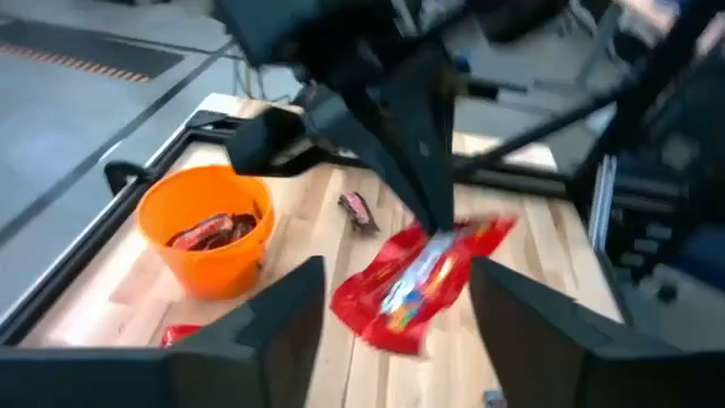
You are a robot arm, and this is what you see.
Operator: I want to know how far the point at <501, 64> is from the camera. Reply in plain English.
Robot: It's about 39.6 in away.
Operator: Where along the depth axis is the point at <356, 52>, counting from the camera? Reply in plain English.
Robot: Roughly 6.8 in.
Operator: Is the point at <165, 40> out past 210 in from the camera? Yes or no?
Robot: no
